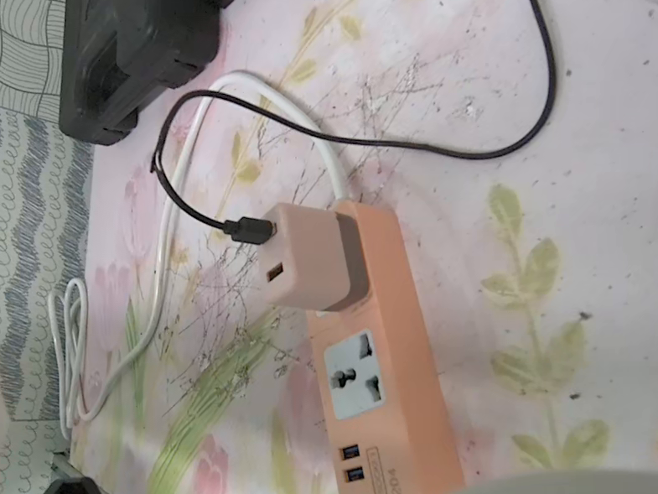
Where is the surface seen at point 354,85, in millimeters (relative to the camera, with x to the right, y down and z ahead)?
(13, -87, 342)

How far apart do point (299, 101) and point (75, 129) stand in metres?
0.31

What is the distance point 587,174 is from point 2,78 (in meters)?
0.67

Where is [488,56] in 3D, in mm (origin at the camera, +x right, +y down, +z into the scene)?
(72, -81, 278)

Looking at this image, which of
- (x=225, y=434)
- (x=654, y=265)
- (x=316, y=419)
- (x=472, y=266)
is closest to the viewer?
(x=654, y=265)

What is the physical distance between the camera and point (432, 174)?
0.29m

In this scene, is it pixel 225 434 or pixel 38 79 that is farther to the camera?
pixel 38 79

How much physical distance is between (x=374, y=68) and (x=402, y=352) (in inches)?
6.15

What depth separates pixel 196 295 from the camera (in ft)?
1.47

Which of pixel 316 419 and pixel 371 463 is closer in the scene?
pixel 371 463

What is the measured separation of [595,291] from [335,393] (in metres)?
0.12

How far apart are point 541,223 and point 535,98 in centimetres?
5.1

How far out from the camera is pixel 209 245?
44.5 cm

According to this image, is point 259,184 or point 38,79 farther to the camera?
point 38,79

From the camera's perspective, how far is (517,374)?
0.24 meters

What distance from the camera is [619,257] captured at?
0.731 feet

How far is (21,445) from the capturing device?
0.64 m

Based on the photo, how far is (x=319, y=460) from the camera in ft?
1.05

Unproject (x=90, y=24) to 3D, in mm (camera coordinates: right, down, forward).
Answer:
(-226, -193, 523)

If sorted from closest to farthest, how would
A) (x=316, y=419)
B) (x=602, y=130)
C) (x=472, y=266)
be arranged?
(x=602, y=130) < (x=472, y=266) < (x=316, y=419)

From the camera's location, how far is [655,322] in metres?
0.21

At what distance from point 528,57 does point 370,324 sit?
12.8cm

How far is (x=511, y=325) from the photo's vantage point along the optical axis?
0.25 meters
